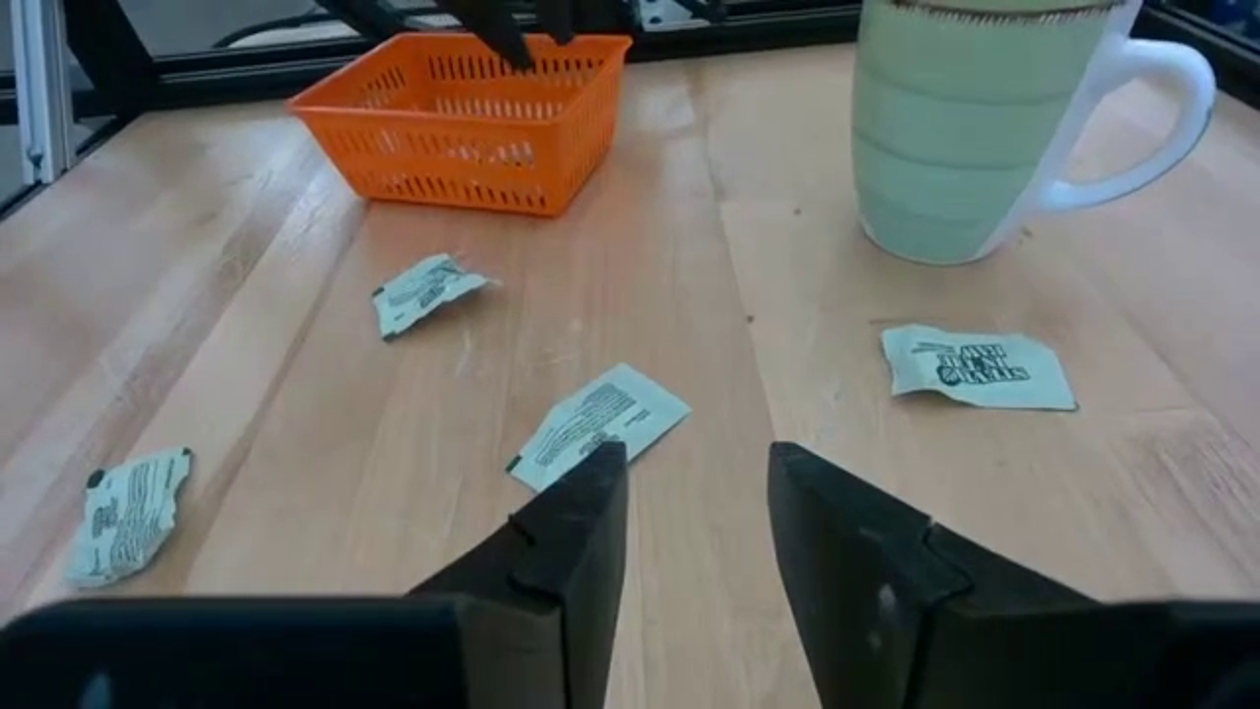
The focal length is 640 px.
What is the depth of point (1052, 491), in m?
0.189
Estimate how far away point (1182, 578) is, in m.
0.167
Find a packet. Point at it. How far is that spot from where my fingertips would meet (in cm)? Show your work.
Where the fingertips would meet: at (694, 466), depth ~ 10.9 cm
Packet: at (595, 422), depth ~ 22.0 cm
Forward = object depth - fingertip depth = 22.0 - 10.9 = 11.1 cm
Right of the fingertips ~ -2.3 cm
Down from the fingertips ~ 0.4 cm
Straight-line distance = sqrt(forward**2 + right**2 + down**2) = sqrt(11.1**2 + (-2.3)**2 + 0.4**2) = 11.3 cm
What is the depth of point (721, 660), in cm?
16.2
